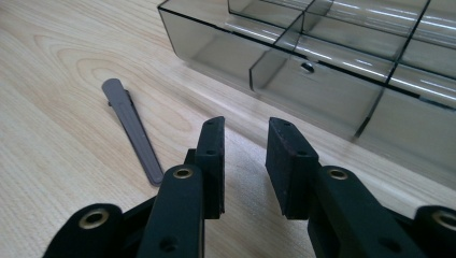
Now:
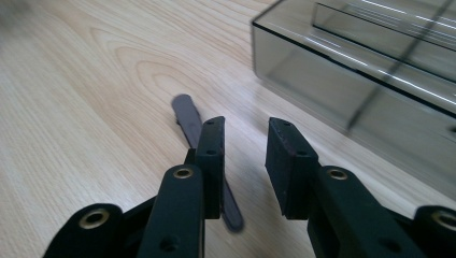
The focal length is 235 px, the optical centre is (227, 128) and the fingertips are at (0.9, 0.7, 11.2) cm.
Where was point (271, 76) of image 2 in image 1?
[197, 59]
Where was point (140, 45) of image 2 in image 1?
[81, 46]
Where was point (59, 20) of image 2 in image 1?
[3, 32]
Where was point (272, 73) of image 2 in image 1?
[197, 56]
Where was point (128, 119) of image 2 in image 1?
[67, 109]
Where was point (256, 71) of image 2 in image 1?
[176, 53]
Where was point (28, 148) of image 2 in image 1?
out of view
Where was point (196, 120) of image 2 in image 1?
[125, 100]
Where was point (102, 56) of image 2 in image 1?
[44, 58]
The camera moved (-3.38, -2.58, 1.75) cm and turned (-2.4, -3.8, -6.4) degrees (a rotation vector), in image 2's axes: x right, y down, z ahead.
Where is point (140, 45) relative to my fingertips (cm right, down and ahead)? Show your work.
In image 1: (81, 46)
Lens distortion: small
Corrected for the turn = (81, 46) rotated by (2.4, 3.8, 6.4) degrees = (110, 23)
Parallax in x = 110 − 140 = -30 px
Pixels from centre = 110 − 227 = -117 px
Depth = (focal length × move right − pixels from centre × move ahead) ÷ parallax = (235 × (-3.38) − (-117) × 1.75) ÷ (-30) = (-794.3 − (-204.75)) ÷ (-30) = -589.55 ÷ (-30) = 19.7 cm
Right of the camera = (x − centre x) × depth ÷ focal length = (140 − 227) × 19.7 ÷ 235 = -7.3 cm
Down from the camera = (y − centre y) × depth ÷ focal length = (45 − 128) × 19.7 ÷ 235 = -7.0 cm
From the fingertips = (right, down, depth) − fingertips = (-7.3, -7.0, 19.7) − (0.9, 0.7, 11.2) = (-8.2, -7.7, 8.5) cm
Would the fingertips close on that exact spot? no
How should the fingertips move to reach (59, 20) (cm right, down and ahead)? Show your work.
In image 1: (3, 32)
Lens distortion: small
Corrected for the turn = (3, 32) rotated by (2.4, 3.8, 6.4) degrees = (39, 3)
Parallax in x = 39 − 59 = -20 px
Pixels from centre = 39 − 227 = -188 px
Depth = (focal length × move right − pixels from centre × move ahead) ÷ parallax = (235 × (-3.38) − (-188) × 1.75) ÷ (-20) = (-794.3 − (-329)) ÷ (-20) = -465.3 ÷ (-20) = 23.3 cm
Right of the camera ≈ -16.9 cm
Down from the camera ≈ -10.8 cm
From the fingertips = (right, down, depth) − fingertips = (-16.9, -10.8, 23.3) − (0.9, 0.7, 11.2) = (-17.8, -11.5, 12.1) cm
Would the fingertips close on that exact spot? no
